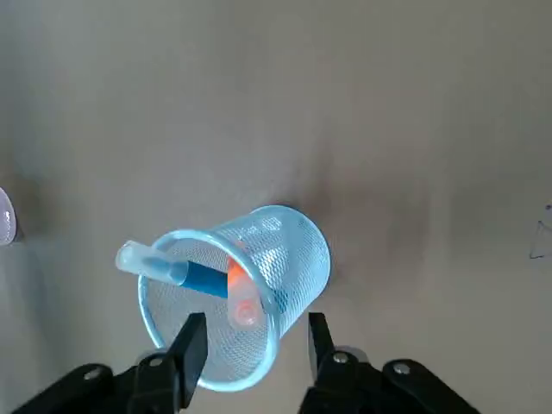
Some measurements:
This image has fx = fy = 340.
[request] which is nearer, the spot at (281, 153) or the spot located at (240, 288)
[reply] the spot located at (240, 288)
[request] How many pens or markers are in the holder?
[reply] There are two in the holder.
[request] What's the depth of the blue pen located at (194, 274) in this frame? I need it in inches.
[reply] 6.8 in
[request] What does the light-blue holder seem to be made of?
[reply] Metal mesh
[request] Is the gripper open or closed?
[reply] It's open
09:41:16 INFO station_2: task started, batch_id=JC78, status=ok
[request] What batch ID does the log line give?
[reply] JC78
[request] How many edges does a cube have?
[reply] Twelve edges
